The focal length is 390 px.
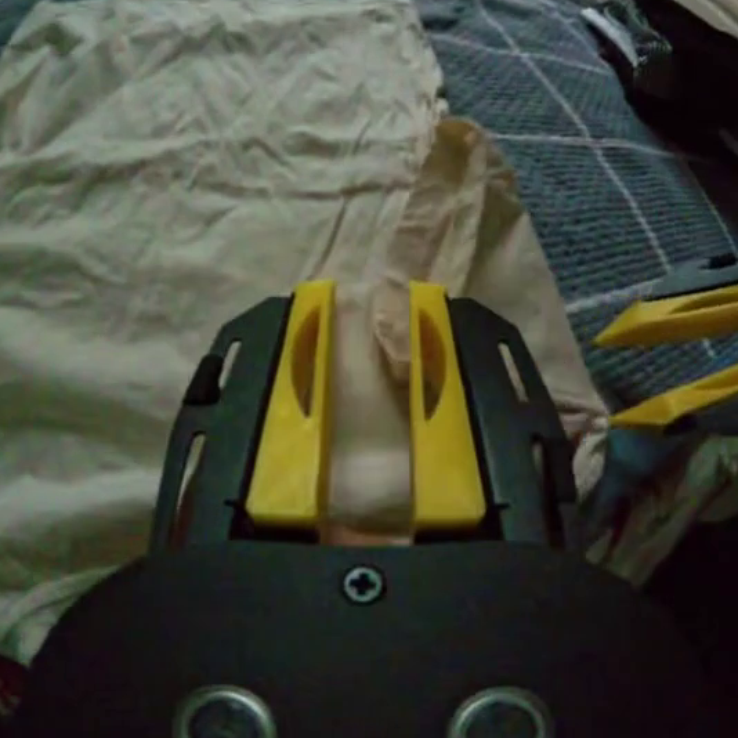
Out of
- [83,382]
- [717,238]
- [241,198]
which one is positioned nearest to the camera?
[83,382]

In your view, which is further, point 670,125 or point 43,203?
point 670,125

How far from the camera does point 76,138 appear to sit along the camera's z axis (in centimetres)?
22.6

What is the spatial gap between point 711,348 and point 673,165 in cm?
31.5

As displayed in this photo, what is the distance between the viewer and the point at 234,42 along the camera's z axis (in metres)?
0.30

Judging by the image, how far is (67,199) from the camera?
21.3 centimetres

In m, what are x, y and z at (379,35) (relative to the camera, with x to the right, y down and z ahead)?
(0.012, -0.394, 0.352)

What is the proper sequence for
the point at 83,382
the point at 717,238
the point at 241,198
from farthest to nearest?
the point at 717,238 > the point at 241,198 > the point at 83,382

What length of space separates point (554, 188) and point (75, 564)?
484mm

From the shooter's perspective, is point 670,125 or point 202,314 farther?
point 670,125

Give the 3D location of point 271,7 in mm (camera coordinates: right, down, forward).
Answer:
(-124, -430, 328)

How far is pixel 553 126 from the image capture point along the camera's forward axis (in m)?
0.39

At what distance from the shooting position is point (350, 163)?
28.3 cm

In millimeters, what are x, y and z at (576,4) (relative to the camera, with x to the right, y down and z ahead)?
(511, -831, 568)

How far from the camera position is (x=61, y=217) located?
209mm

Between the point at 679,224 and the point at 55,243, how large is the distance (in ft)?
2.13

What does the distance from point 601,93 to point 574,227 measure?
0.36 m

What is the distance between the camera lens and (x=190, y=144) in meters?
0.25

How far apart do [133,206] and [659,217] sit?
55.6cm

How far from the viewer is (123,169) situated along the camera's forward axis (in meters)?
0.23

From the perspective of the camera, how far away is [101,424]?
0.19 meters

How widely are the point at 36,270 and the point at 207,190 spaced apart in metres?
0.14
